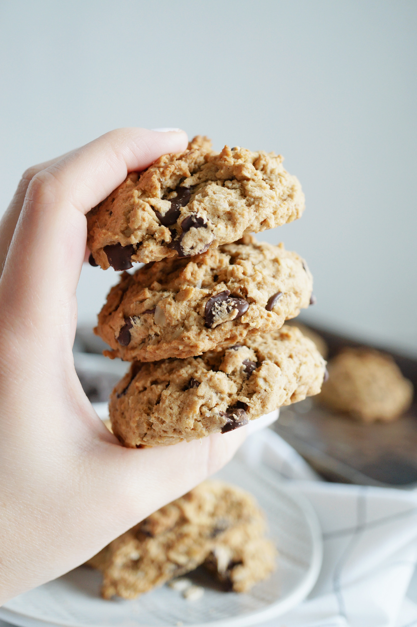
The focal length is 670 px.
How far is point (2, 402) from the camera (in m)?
0.198
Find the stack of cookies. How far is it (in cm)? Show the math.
Pixel: (202, 294)
Edge pixels: (199, 437), (204, 138)
Apparent size = sqrt((204 - 199)**2 + (437 - 138)**2) = 299 px
Actual size ~ 9.6 cm
Distance from the camera = focal length * actual size / apparent size = 670 * 9.6 / 299 = 21.5 cm
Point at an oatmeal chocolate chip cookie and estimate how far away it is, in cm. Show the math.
Pixel: (192, 205)
Edge pixels: (89, 235), (293, 177)
Apparent size = sqrt((293 - 89)**2 + (235 - 177)**2) = 212 px
Actual size ~ 6.7 cm
Distance from the camera = focal length * actual size / apparent size = 670 * 6.7 / 212 = 21.2 cm
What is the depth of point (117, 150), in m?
0.211
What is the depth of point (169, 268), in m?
0.232
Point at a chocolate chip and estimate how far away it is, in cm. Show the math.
Pixel: (228, 308)
Edge pixels: (204, 313), (244, 300)
Apparent size = sqrt((244 - 204)**2 + (313 - 300)**2) = 42 px
Actual size ~ 1.3 cm
Distance from the camera = focal length * actual size / apparent size = 670 * 1.3 / 42 = 20.7 cm
